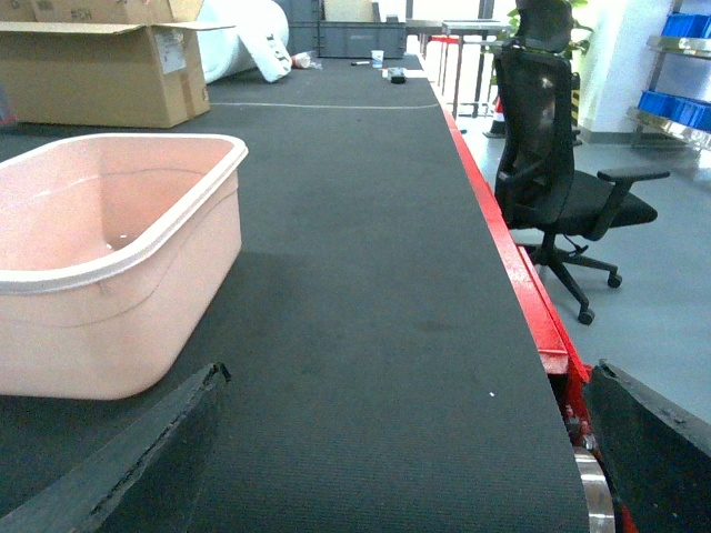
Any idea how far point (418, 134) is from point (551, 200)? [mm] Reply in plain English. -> The distance separating point (418, 134) and point (551, 200) is roughly 721 millimeters.
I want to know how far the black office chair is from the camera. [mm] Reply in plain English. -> The black office chair is at a depth of 1534 millimeters.
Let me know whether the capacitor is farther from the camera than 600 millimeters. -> The camera can't see the capacitor from here.
